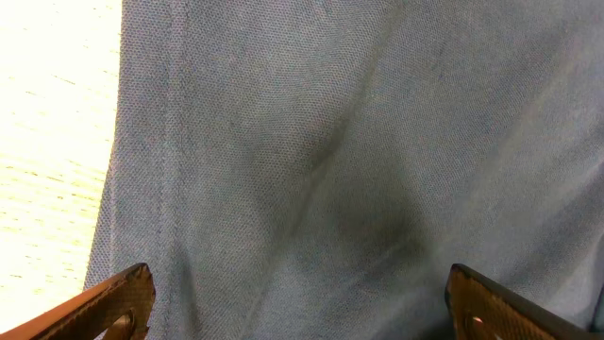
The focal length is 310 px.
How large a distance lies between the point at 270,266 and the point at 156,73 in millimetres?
91

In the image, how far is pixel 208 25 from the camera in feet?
0.38

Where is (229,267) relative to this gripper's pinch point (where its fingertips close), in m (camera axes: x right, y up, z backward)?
(-0.030, -0.007, -0.034)

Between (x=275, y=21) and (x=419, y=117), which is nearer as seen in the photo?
(x=275, y=21)

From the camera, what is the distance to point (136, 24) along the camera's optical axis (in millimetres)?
110

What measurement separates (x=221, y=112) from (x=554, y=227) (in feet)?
0.66

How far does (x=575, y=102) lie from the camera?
17.4 cm

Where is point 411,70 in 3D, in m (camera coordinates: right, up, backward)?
(0.052, 0.047, -0.144)

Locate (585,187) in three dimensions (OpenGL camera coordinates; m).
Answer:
(0.172, -0.010, -0.183)

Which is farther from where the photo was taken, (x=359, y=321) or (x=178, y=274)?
(x=359, y=321)

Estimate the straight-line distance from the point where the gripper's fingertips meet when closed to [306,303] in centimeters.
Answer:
5.7

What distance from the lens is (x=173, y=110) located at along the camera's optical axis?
116 millimetres

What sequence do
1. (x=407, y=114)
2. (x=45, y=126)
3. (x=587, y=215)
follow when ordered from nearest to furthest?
(x=45, y=126) < (x=407, y=114) < (x=587, y=215)

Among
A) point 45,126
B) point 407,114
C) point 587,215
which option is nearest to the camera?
point 45,126

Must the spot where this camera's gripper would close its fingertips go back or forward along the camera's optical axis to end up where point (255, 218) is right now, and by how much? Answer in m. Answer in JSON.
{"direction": "forward", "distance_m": 0.035}

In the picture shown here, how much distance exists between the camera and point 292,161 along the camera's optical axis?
0.432 feet

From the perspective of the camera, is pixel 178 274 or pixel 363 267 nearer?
pixel 178 274

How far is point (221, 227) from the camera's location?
0.415 ft

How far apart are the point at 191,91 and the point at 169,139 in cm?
2.0

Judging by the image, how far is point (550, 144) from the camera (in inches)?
6.79

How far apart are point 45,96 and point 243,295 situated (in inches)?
4.19

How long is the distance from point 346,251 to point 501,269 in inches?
3.89

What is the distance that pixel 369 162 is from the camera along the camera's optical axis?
5.63 inches

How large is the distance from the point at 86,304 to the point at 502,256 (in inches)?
7.68

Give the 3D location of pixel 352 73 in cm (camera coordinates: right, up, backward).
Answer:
(2.2, 4.3, -13.3)

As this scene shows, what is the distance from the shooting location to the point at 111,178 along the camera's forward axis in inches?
4.50

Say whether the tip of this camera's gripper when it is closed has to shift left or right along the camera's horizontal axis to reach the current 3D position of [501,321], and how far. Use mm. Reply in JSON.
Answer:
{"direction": "right", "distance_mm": 47}
